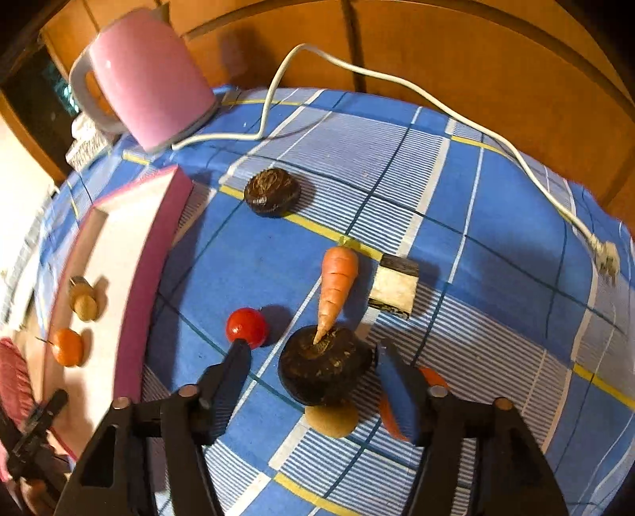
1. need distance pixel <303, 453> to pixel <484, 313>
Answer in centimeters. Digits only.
14.3
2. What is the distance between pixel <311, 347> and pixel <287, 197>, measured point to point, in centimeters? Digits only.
10.9
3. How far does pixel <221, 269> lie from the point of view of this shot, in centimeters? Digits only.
17.4
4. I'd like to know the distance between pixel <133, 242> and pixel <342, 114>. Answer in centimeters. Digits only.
26.8
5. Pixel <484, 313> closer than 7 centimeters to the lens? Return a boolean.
false
